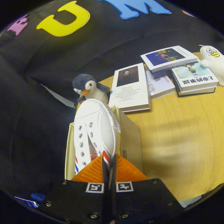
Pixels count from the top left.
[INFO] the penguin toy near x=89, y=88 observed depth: 40.8 cm
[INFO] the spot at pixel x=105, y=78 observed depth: 78.2 cm
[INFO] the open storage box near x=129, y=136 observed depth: 24.8 cm
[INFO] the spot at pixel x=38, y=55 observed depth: 52.2 cm
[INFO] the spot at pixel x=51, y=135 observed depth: 76.7 cm
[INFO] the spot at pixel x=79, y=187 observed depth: 5.7 cm
